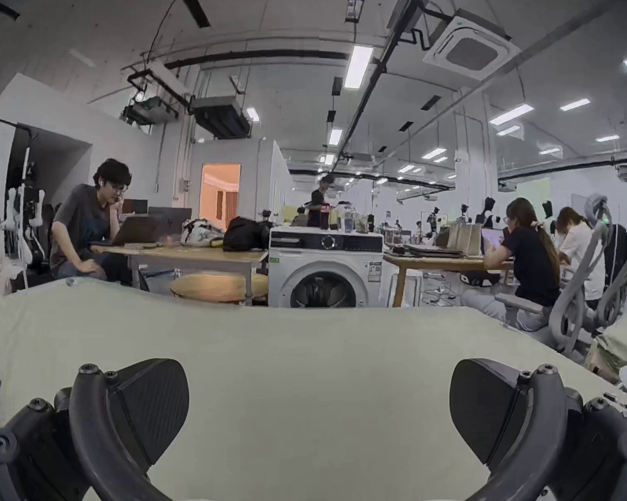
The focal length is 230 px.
How far off is the table seen at <308, 360> from whoever took this picture? [metres] 0.51
Estimate depth: the point at <465, 264>. [metres] 1.15
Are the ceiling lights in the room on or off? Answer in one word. On
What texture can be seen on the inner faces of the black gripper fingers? They have fine ridges running across them.
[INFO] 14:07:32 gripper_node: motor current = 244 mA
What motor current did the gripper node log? 244 mA
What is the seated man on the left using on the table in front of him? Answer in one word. Laptop
Please verify whether the lens is less than 3.7 meters from the point at <374, 97>. Yes or no? no
is the camera less than 8 meters away from the point at <249, 150>
Yes or no? yes
